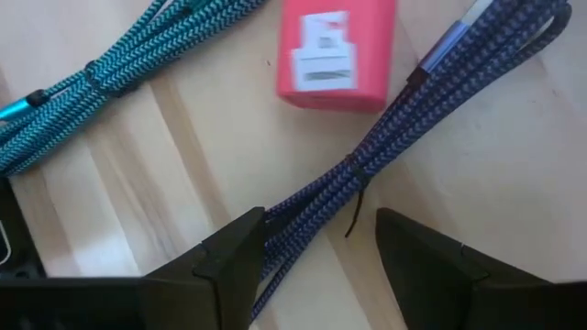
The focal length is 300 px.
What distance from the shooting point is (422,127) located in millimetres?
95

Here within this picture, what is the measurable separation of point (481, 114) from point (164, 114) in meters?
0.12

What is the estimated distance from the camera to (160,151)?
0.414ft

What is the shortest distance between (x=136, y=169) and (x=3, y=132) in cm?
6.3

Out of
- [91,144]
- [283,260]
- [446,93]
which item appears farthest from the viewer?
[91,144]

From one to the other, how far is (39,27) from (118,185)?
0.279ft

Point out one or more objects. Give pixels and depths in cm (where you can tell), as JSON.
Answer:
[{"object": "pink charger block", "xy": [335, 52], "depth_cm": 7.6}, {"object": "bundled purple braided cable", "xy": [403, 119]}]

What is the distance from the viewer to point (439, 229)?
10.2cm

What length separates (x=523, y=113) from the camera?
95 mm

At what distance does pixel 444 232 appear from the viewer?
0.10m

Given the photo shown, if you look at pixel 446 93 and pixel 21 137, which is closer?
pixel 446 93

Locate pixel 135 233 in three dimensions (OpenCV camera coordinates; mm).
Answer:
(-71, 29, 131)

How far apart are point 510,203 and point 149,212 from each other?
0.452 feet

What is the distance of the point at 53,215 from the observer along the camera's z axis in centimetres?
14.2

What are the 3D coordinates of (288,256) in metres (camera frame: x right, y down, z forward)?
(-0.002, 0.033, 0.112)

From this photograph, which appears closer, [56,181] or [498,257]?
[498,257]

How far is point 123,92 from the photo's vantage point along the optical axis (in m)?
0.13

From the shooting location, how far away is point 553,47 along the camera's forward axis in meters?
0.09
